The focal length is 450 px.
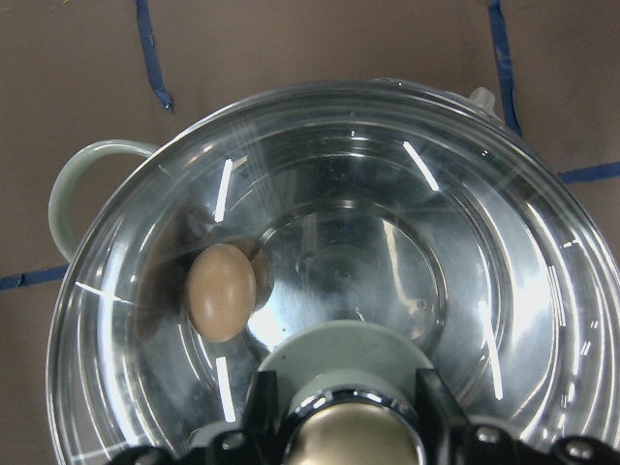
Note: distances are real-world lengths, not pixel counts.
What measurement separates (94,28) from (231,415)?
0.284m

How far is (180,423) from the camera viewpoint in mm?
235

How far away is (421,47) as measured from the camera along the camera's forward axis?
0.307 meters

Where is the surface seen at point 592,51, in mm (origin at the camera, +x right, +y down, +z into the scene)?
(186, -120, 300)

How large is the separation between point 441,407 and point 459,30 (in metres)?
0.265

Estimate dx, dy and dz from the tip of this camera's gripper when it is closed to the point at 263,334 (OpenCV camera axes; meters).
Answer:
(-0.046, 0.009, 0.136)

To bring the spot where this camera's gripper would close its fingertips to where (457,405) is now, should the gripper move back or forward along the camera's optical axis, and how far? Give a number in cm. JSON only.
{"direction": "back", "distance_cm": 3.2}

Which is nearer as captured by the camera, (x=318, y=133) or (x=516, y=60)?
(x=318, y=133)

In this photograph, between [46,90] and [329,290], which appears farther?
[46,90]

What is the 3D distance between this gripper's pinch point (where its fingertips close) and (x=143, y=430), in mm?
113

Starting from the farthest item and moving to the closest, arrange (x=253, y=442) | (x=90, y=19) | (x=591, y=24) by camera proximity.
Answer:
(x=90, y=19), (x=591, y=24), (x=253, y=442)

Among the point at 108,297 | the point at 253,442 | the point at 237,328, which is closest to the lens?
the point at 253,442

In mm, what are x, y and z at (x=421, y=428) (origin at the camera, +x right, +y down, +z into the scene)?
(31, 59, 133)

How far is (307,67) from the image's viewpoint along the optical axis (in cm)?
31.4

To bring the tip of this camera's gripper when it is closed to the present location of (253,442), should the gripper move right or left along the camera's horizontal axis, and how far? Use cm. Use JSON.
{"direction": "left", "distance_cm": 2.6}

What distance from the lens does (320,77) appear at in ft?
1.032

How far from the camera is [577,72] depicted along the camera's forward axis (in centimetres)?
30.2

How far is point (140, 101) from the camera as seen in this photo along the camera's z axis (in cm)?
32.5

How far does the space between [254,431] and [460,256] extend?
0.190 metres

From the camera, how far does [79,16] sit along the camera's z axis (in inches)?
12.66

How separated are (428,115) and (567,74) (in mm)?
176

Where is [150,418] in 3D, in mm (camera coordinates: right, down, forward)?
(-81, 92, 219)

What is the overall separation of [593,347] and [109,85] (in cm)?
33.9

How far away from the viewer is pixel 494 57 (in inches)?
11.99

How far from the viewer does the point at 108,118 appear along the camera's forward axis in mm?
328

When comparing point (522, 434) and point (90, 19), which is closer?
point (522, 434)

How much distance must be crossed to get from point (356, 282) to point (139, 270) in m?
0.138
